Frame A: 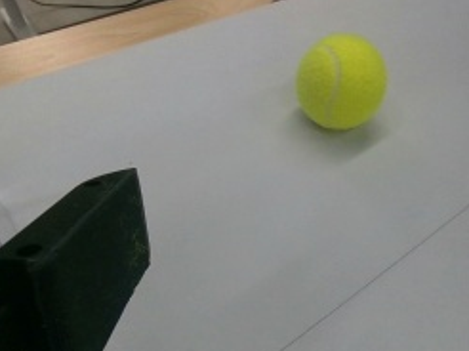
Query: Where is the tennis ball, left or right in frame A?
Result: right
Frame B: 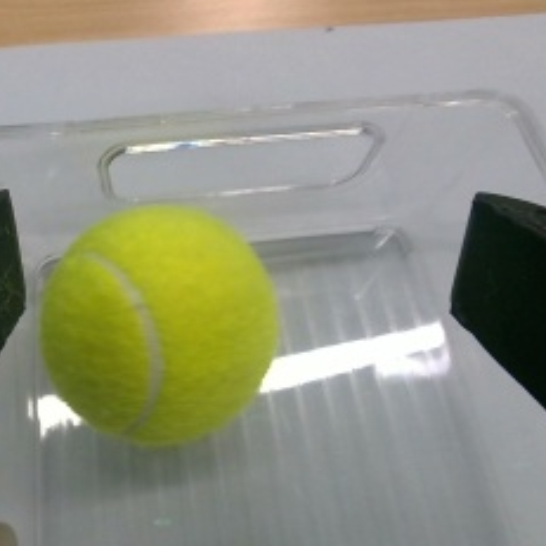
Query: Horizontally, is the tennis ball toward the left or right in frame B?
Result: left
